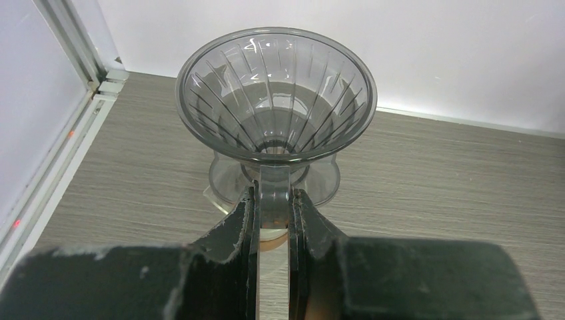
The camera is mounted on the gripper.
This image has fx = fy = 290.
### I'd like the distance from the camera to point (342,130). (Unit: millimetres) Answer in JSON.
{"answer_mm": 161}

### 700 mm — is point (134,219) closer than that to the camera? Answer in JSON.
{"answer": true}

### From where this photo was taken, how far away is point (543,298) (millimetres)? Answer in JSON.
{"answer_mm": 347}

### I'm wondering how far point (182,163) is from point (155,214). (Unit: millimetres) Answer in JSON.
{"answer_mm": 77}

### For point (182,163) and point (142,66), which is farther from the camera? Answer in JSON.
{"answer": "point (142,66)"}

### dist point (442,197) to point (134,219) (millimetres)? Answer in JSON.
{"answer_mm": 411}

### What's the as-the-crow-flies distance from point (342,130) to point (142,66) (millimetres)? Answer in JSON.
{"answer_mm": 432}

